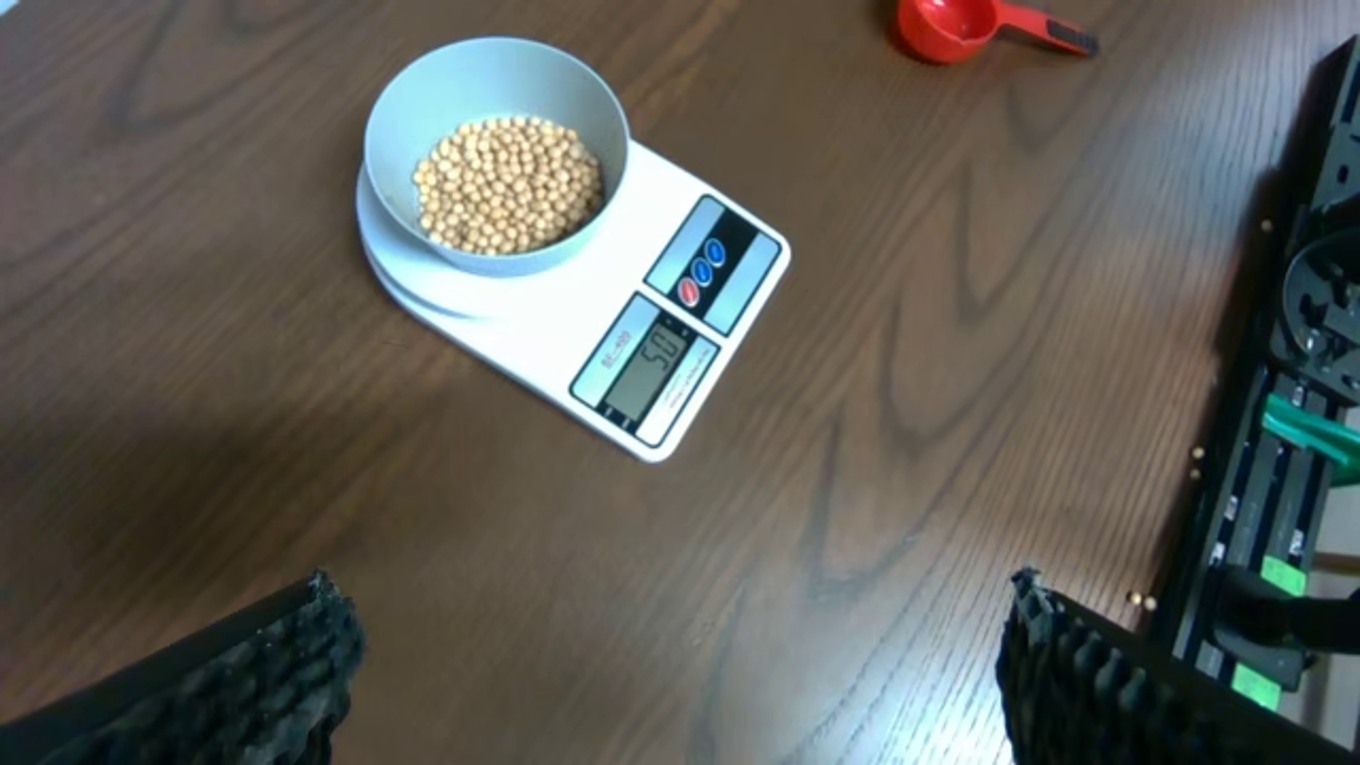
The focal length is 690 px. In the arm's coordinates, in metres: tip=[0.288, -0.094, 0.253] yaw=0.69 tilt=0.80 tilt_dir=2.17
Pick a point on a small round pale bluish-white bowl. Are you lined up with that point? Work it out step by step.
Small round pale bluish-white bowl: pixel (489, 77)
Going straight down, the gripper lands at: (630, 624)
Gap right in the image ≈ -0.084 m
Gap up in the image ≈ 0.260 m
Image right, in the arm's axes = (cos(yaw), sin(yaw)) = (cos(0.69), sin(0.69)) = (0.771, 0.637)
Image up, in the arm's axes = (-sin(yaw), cos(yaw)) = (-0.637, 0.771)
Move = gap right × image right + gap up × image up = -0.084 × (0.771, 0.637) + 0.260 × (-0.637, 0.771) = (-0.230, 0.147) m
New position = tip + move = (0.288, -0.094) + (-0.230, 0.147) = (0.058, 0.053) m
Distance to move = √((-0.230)² + 0.147²) = 0.273 m
Lined up (within 0.02 m)? 0.273 ≥ 0.02, so no
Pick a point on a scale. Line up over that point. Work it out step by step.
Scale: pixel (617, 330)
Going straight down, the gripper lands at: (630, 624)
Gap right in the image ≈ -0.014 m
Gap up in the image ≈ 0.146 m
Image right, in the arm's axes = (cos(yaw), sin(yaw)) = (cos(0.69), sin(0.69)) = (0.771, 0.637)
Image up, in the arm's axes = (-sin(yaw), cos(yaw)) = (-0.637, 0.771)
Move = gap right × image right + gap up × image up = -0.014 × (0.771, 0.637) + 0.146 × (-0.637, 0.771) = (-0.104, 0.104) m
New position = tip + move = (0.288, -0.094) + (-0.104, 0.104) = (0.184, 0.010) m
Distance to move = √((-0.104)² + 0.104²) = 0.147 m
Lined up before moving (within 0.02 m)? 0.147 ≥ 0.02, so no
